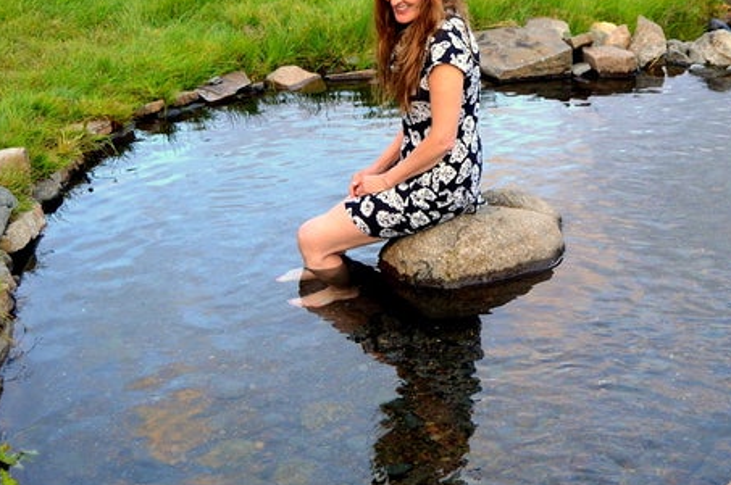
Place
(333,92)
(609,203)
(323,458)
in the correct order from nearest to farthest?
(323,458), (609,203), (333,92)

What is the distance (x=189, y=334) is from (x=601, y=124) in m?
4.52

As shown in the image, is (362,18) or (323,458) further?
(362,18)

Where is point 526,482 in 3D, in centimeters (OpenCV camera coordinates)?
(69, 103, 473)

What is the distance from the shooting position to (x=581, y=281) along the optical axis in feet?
21.3

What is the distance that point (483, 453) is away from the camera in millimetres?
4952

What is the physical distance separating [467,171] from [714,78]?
503 cm

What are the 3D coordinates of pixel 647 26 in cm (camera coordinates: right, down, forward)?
(294, -226, 1125)

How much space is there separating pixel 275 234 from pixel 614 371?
269 cm

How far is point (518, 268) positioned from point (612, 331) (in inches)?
36.5

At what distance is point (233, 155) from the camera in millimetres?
8805

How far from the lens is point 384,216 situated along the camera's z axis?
21.9 feet

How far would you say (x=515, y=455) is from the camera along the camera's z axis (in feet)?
16.1

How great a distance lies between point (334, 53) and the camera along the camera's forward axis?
1086cm

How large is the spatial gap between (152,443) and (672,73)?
24.4 feet

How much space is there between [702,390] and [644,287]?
3.70 feet

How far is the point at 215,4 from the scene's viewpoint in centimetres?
1132

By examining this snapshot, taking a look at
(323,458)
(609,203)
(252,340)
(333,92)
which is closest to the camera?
(323,458)

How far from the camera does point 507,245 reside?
6.66m

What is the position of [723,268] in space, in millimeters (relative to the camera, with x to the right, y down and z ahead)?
(2159, 158, 6494)

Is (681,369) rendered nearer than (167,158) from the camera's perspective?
Yes

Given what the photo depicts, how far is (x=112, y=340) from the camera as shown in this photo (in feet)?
20.1

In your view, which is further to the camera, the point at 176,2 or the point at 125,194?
the point at 176,2
